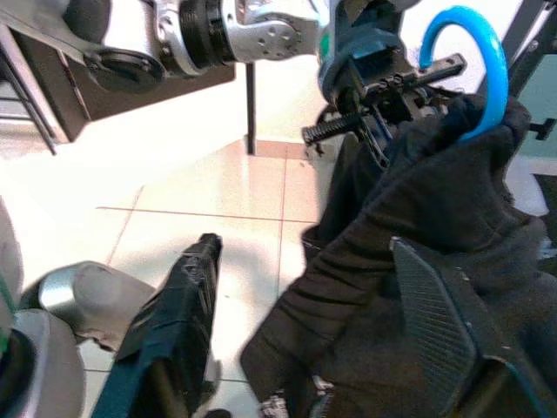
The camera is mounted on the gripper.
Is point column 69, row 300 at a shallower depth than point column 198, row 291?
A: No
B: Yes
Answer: A
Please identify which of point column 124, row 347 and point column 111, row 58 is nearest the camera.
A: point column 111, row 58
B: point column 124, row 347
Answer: B
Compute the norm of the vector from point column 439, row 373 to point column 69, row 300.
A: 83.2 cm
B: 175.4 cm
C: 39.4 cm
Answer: C
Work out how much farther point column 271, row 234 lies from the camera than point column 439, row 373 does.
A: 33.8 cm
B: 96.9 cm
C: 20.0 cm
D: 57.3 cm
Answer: B
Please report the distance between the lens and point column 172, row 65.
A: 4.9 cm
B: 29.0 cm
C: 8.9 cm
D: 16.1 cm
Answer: B
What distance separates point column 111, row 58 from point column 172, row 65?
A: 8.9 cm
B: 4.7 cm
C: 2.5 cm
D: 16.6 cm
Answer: B
